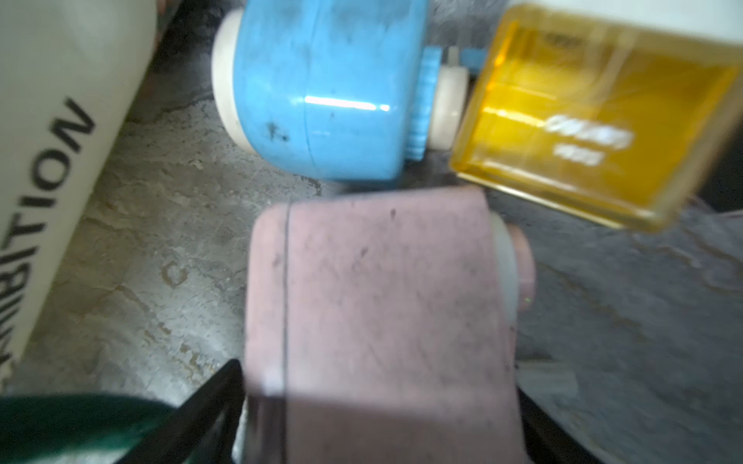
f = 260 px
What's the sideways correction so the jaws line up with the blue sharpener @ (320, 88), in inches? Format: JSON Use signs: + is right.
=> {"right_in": -0.5}
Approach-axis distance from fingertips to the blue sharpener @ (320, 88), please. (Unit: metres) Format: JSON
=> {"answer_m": 0.019}
